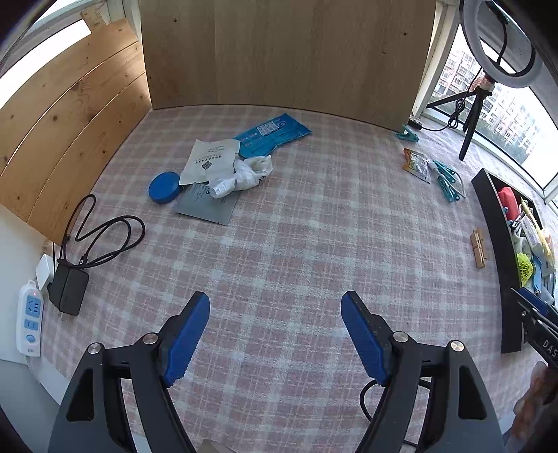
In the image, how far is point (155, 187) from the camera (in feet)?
0.838

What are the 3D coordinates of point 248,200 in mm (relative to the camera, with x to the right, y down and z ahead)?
(-33, -45, 261)

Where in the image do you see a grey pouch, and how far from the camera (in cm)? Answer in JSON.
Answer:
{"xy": [209, 207], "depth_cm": 25.0}

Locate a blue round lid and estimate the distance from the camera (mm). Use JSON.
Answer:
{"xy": [164, 187], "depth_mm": 255}

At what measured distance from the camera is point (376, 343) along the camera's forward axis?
67 millimetres

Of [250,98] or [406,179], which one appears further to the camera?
[250,98]

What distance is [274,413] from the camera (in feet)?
0.521

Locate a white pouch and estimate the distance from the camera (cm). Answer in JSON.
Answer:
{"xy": [209, 160], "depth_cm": 26.4}

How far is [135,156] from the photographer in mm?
305

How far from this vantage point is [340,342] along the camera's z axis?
0.192 meters

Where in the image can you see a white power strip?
[30, 317]

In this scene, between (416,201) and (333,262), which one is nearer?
(333,262)

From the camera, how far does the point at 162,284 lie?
0.702 ft

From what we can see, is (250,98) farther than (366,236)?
Yes

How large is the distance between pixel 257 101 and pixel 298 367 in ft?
1.399

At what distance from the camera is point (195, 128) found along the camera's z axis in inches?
13.00

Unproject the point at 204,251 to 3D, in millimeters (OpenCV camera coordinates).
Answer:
(-81, 16, 232)

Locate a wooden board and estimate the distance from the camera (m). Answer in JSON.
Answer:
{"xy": [286, 52], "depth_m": 0.264}

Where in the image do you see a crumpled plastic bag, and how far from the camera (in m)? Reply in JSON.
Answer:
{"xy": [241, 174], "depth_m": 0.241}

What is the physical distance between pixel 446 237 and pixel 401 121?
0.237 meters

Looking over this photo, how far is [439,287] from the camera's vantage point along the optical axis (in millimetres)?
212

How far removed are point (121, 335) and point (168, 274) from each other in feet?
0.331

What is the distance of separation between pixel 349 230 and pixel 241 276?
0.444 feet
